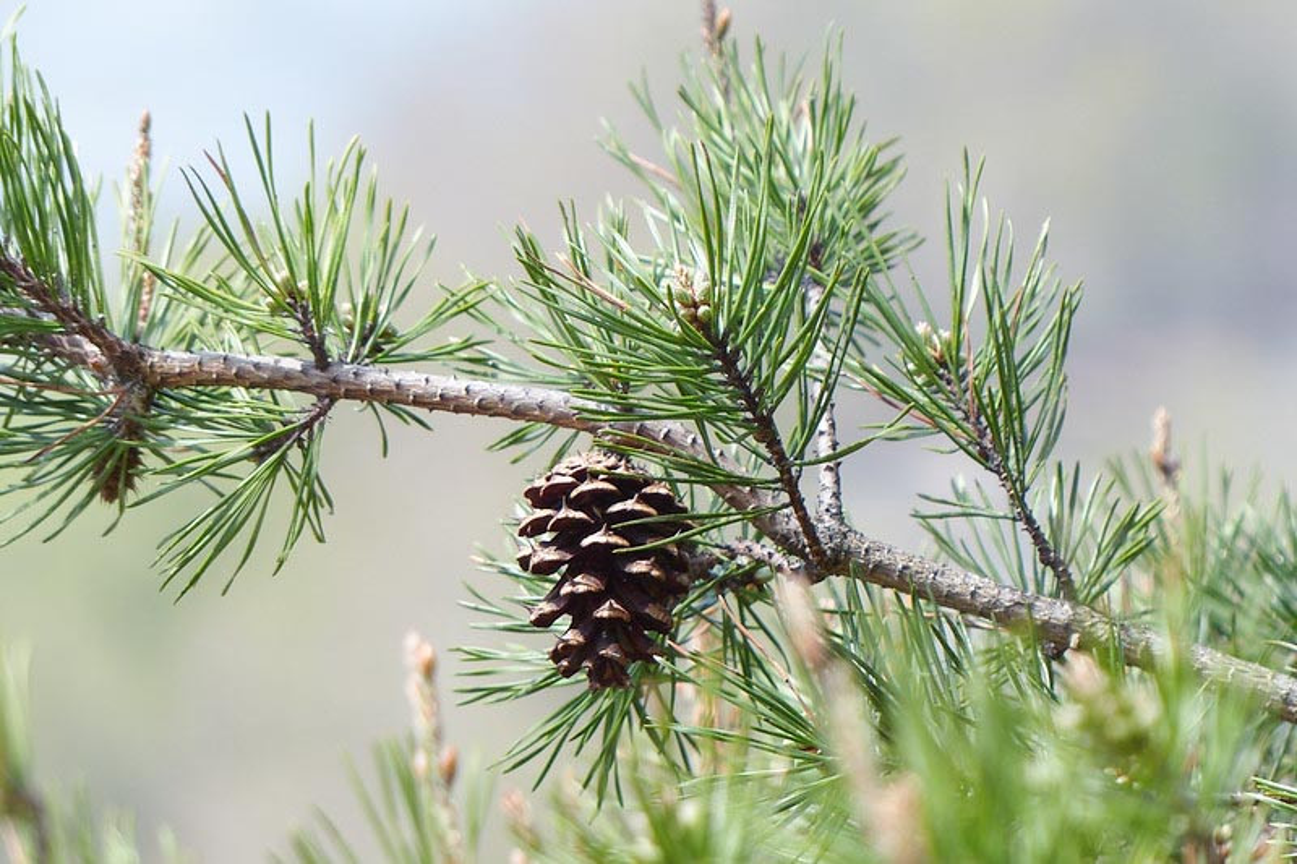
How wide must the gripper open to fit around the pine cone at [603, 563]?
Just about 32 mm.

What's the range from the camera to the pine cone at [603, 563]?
Close to 352 mm.

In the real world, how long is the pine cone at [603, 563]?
around 47 mm

